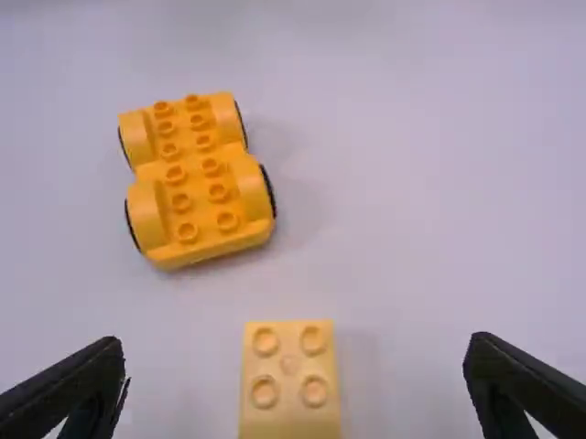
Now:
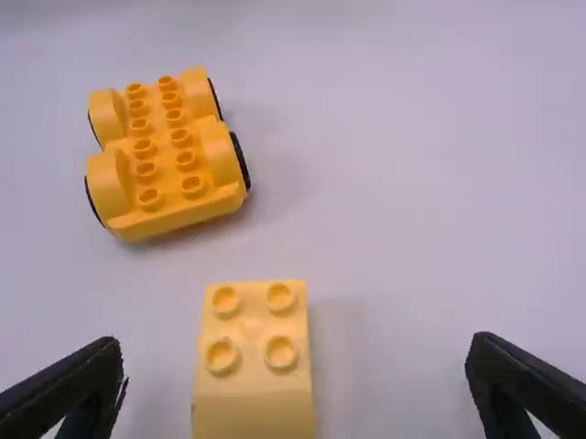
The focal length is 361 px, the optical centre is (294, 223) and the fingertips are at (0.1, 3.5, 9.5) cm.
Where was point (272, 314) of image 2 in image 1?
[306, 353]
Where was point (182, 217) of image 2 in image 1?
[217, 250]
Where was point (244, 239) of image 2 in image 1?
[272, 267]
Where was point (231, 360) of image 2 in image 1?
[272, 396]
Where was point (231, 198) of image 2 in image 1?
[261, 233]
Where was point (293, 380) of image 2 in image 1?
[325, 413]
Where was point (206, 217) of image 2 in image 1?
[238, 248]
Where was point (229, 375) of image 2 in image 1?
[270, 408]
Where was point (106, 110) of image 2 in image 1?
[138, 133]
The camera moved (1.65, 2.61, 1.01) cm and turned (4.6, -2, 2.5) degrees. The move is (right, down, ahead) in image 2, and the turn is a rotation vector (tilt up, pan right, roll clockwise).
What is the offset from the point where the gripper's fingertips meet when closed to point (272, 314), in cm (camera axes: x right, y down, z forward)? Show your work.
In image 1: (306, 353)
Lens distortion: small
With the camera's turn undone = (306, 353) rotated by (-4.6, 2, -2.5) degrees = (326, 386)
Parallax in y = 386 − 314 = 72 px
Pixels from centre = 386 − 223 = 163 px
Depth = (focal length × move down − pixels from centre × move ahead) ÷ parallax = (361 × 2.61 − 163 × 1.01) ÷ 72 = (942.21 − 164.63) ÷ 72 = 777.58 ÷ 72 = 10.8 cm
Right of the camera = (x − centre x) × depth ÷ focal length = (272 − 294) × 10.8 ÷ 361 = -0.7 cm
Down from the camera = (y − centre y) × depth ÷ focal length = (314 − 223) × 10.8 ÷ 361 = 2.7 cm
From the fingertips = (right, down, depth) − fingertips = (-0.7, 2.7, 10.8) − (0.1, 3.5, 9.5) = (-0.8, -0.8, 1.3) cm
Would the fingertips close on that exact spot? no
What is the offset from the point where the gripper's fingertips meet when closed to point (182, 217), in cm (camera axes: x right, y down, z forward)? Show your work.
In image 1: (217, 250)
Lens distortion: small
With the camera's turn undone = (217, 250) rotated by (-4.6, 2, -2.5) degrees = (231, 282)
Parallax in y = 282 − 217 = 65 px
Pixels from centre = 282 − 223 = 59 px
Depth = (focal length × move down − pixels from centre × move ahead) ÷ parallax = (361 × 2.61 − 59 × 1.01) ÷ 65 = (942.21 − 59.59) ÷ 65 = 882.62 ÷ 65 = 13.6 cm
Right of the camera = (x − centre x) × depth ÷ focal length = (182 − 294) × 13.6 ÷ 361 = -4.2 cm
Down from the camera = (y − centre y) × depth ÷ focal length = (217 − 223) × 13.6 ÷ 361 = -0.2 cm
From the fingertips = (right, down, depth) − fingertips = (-4.2, -0.2, 13.6) − (0.1, 3.5, 9.5) = (-4.3, -3.7, 4.1) cm
Would the fingertips close on that exact spot? no
